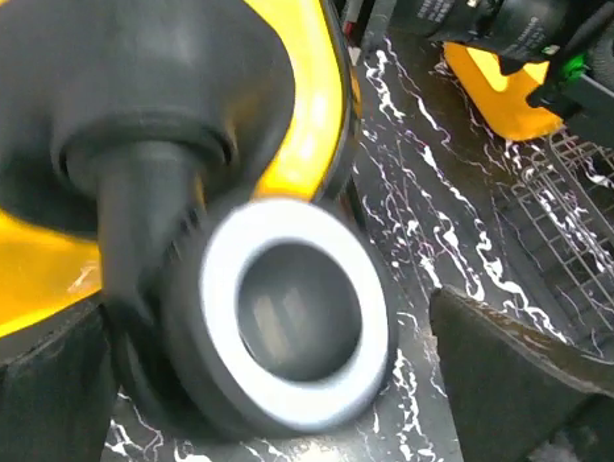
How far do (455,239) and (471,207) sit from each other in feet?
0.17

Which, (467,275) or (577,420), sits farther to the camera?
(467,275)

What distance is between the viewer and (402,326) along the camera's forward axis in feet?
1.82

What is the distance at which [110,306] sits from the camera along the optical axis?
124mm

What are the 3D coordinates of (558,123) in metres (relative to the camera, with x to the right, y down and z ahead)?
(0.314, -0.134, 0.650)

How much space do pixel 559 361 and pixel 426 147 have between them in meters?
0.59

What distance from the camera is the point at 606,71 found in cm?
25.8

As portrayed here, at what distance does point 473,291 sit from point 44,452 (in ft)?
1.81

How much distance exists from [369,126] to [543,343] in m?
0.57

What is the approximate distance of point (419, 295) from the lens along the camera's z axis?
574 mm

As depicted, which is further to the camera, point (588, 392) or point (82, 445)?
point (82, 445)

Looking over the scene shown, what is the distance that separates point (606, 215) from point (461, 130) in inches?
8.40

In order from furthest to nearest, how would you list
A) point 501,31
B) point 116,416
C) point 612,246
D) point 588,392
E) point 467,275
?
point 612,246 > point 467,275 > point 116,416 > point 501,31 > point 588,392

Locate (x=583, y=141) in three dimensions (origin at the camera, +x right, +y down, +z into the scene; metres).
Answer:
(0.376, -0.121, 0.708)

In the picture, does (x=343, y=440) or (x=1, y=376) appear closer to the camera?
(x=1, y=376)

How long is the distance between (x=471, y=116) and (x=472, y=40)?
435 mm

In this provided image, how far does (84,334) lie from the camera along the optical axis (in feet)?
0.36

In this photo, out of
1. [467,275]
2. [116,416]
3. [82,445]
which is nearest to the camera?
[82,445]

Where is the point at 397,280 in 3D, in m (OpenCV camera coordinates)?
(0.100, 0.055, 0.574)

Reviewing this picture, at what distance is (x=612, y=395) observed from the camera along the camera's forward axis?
7.2 cm

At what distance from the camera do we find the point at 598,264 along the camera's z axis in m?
0.64

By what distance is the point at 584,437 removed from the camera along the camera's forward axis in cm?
7.5

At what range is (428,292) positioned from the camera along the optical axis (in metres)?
0.58
